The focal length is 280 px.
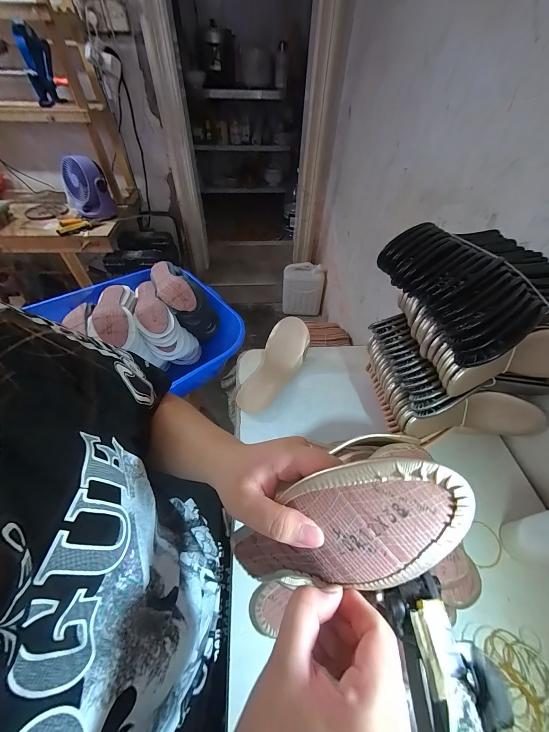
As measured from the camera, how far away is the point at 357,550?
17.6 centimetres

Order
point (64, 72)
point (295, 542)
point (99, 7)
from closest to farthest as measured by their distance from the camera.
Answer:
point (295, 542), point (99, 7), point (64, 72)

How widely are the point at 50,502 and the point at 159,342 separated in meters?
0.606

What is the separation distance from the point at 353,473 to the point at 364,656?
0.291ft

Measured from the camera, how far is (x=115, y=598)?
21.1 centimetres

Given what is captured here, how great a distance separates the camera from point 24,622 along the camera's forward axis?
0.554 ft

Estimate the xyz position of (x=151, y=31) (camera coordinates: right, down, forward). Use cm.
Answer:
(-51.3, -140.0, 115.5)

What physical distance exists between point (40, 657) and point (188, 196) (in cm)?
190.2

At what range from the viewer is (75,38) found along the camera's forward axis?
1083 millimetres

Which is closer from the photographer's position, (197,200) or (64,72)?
(64,72)

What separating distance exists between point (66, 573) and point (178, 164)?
5.982ft

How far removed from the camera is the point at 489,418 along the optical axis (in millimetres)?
472

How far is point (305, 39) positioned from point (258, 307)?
1555 millimetres

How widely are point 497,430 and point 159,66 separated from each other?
1.838m

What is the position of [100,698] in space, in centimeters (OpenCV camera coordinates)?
(-10.8, 20.6, 17.1)

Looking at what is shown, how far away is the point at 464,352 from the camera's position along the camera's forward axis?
302mm

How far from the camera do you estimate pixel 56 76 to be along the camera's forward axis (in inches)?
45.36

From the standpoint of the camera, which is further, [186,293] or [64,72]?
[64,72]

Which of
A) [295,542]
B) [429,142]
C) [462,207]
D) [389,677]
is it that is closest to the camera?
[389,677]

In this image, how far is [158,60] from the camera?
3.936 feet

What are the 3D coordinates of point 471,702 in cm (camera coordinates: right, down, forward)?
(14.9, 25.4, 20.8)

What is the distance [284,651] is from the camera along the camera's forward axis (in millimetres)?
152

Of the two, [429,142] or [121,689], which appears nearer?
[121,689]
